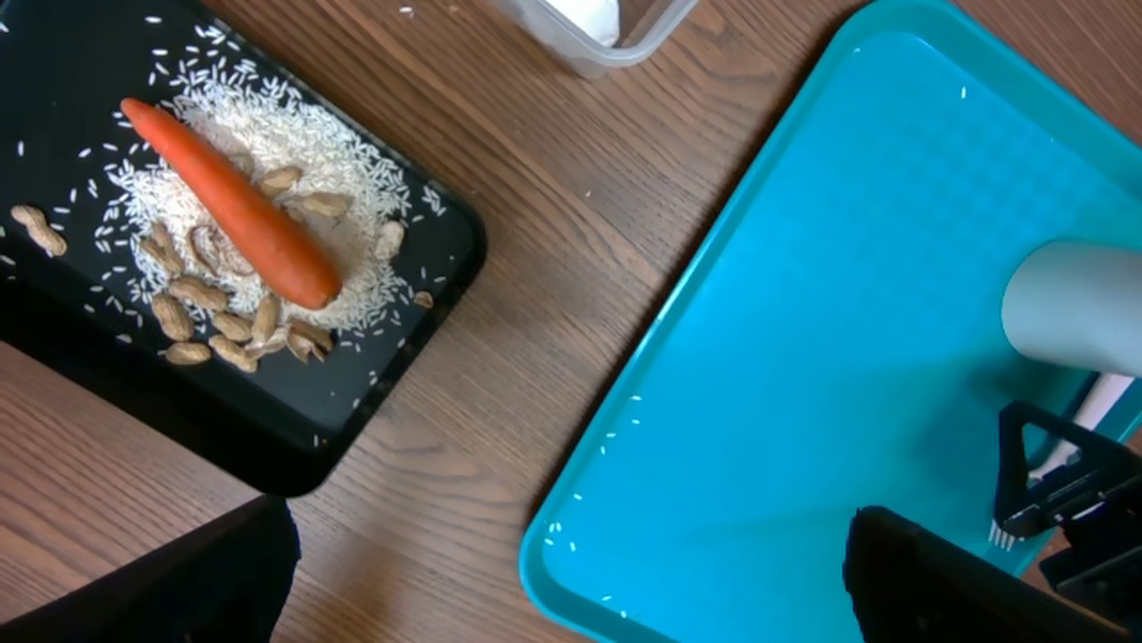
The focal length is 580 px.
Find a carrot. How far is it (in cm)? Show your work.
Location: (234, 202)
Opposite edges: (146, 104), (329, 302)
Size in the image = √((329 − 146)² + (302 − 104)²) = 270 px
Real size ≈ 13.1 cm
Distance from the camera = focal length × real size ÷ size in the image = 580 × 13.1 ÷ 270 = 28.1 cm
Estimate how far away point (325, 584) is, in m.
0.36
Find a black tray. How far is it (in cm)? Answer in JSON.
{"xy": [150, 395], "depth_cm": 30.4}
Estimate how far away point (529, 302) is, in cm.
32.9
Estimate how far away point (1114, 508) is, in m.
0.26
